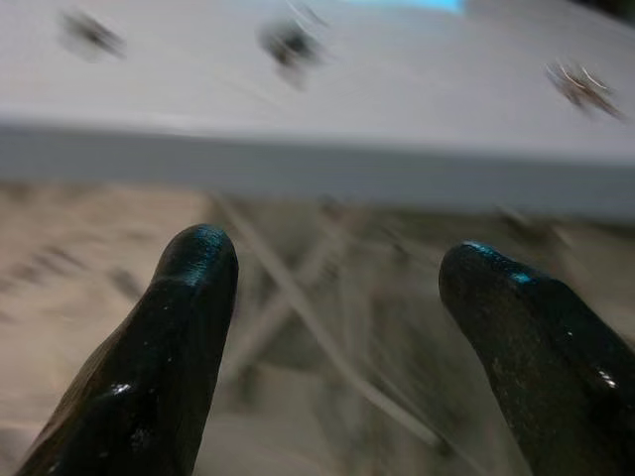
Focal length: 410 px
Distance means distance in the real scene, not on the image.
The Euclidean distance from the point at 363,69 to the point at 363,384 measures 0.64 meters.
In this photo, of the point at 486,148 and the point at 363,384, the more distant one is the point at 363,384.
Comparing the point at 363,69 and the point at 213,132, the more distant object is the point at 363,69.
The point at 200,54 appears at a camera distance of 0.30 meters.
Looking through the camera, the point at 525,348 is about 0.07 meters away.
